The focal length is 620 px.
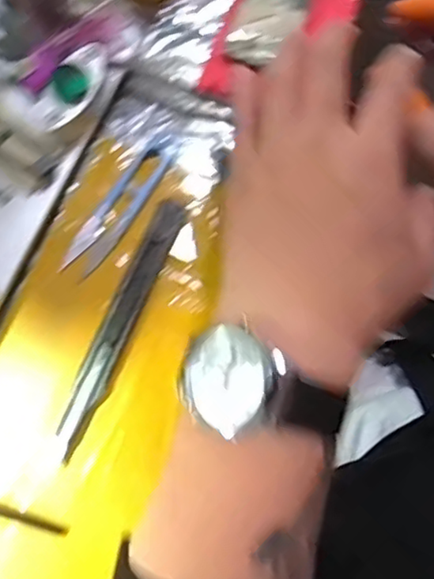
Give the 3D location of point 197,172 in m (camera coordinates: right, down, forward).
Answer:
(-0.012, -0.073, 0.381)

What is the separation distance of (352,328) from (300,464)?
0.193 feet

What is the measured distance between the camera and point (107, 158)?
388mm

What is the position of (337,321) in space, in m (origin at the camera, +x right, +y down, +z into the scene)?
(0.049, 0.012, 0.270)

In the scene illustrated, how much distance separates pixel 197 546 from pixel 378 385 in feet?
1.140

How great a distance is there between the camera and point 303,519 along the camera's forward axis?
0.256 meters

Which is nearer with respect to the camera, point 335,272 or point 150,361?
point 335,272

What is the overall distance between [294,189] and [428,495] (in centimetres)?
21.6

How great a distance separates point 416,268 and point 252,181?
0.282ft

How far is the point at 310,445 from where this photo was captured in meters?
0.262

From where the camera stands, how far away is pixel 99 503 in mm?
346

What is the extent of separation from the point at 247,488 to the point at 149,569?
0.048 meters

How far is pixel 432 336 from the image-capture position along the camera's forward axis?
553mm

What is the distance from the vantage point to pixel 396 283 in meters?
0.292

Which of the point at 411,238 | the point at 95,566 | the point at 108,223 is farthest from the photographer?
the point at 108,223

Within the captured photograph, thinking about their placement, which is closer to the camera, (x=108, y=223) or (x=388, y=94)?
(x=388, y=94)

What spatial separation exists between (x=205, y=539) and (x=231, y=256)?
119mm

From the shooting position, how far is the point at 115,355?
35.5 centimetres

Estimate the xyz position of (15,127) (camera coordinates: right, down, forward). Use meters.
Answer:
(-0.123, -0.099, 0.362)

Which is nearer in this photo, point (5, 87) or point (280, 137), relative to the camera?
point (280, 137)

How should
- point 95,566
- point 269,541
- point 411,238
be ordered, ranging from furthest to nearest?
point 95,566
point 411,238
point 269,541

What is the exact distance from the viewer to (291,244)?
277 millimetres

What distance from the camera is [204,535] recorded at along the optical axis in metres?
0.257
